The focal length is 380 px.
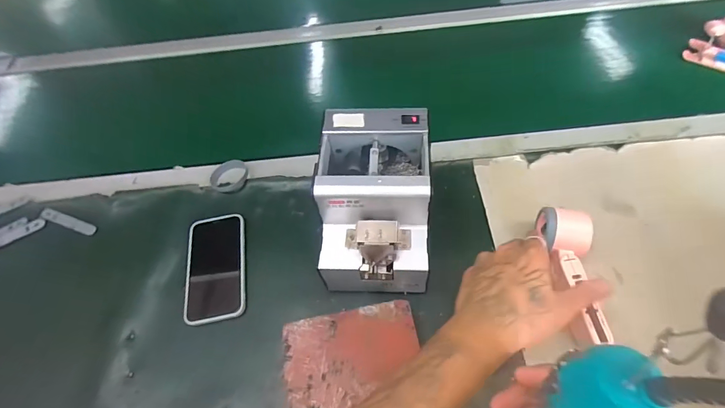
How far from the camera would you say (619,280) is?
0.46m

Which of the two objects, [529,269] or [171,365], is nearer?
[529,269]

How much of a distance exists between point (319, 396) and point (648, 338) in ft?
1.22

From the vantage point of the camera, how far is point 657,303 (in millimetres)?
431

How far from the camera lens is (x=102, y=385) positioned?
1.473 feet

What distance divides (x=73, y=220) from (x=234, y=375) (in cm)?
34.9

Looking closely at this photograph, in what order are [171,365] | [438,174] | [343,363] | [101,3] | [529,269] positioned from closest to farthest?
[529,269] → [343,363] → [171,365] → [438,174] → [101,3]

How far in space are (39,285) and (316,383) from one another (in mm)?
444

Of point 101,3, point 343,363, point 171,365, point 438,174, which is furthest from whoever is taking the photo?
point 101,3

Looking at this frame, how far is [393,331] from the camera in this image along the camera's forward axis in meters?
0.42

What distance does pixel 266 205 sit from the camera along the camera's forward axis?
566 mm

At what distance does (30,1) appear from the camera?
118.0 centimetres

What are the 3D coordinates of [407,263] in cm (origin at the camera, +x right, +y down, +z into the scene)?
(5.1, 6.5, 42.3)

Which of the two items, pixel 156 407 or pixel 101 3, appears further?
pixel 101 3

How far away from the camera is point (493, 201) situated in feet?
1.75

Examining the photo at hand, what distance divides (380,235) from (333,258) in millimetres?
59

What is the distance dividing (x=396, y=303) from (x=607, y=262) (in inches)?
10.82

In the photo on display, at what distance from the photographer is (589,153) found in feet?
1.79

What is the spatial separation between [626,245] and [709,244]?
0.08m

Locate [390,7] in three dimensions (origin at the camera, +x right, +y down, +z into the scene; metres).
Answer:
(0.120, -0.832, 1.601)

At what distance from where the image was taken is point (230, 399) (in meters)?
0.44

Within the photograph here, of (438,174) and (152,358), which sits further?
(438,174)

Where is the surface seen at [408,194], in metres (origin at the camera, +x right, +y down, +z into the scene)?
(0.048, -0.011, 0.397)
